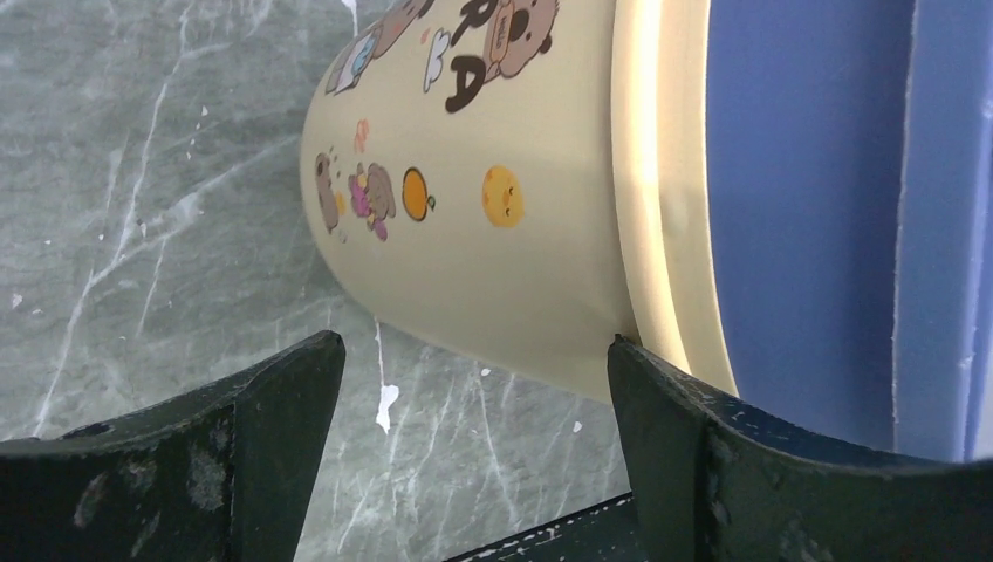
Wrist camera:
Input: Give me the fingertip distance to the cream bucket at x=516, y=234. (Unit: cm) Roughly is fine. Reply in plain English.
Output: About 3 cm straight-line.
